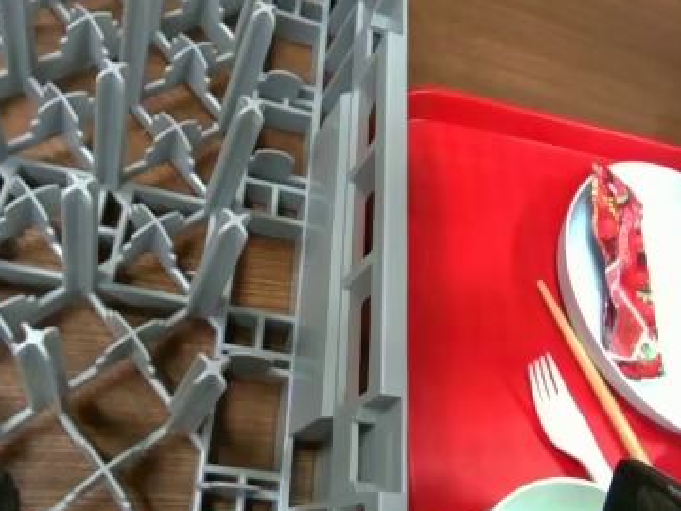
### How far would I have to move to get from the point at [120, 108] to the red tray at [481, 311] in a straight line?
Roughly 215 millimetres

